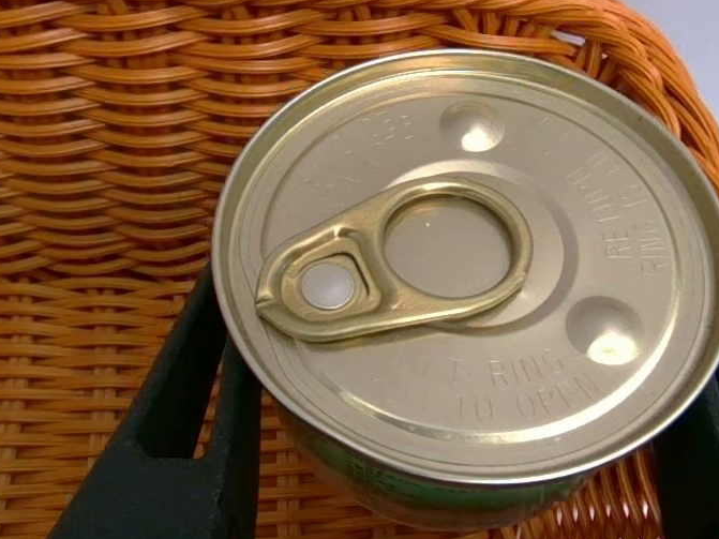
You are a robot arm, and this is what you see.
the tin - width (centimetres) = 6.9
